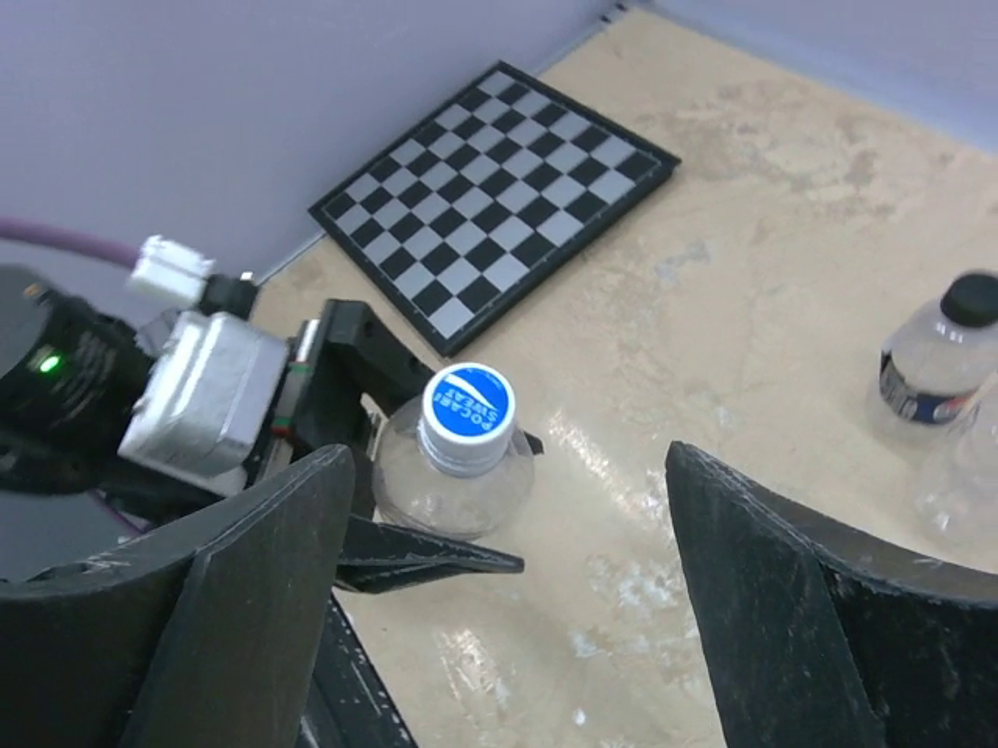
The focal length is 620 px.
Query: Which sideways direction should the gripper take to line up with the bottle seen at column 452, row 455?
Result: left
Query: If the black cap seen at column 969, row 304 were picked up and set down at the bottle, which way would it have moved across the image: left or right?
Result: left
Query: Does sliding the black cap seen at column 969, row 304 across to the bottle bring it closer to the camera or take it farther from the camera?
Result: closer
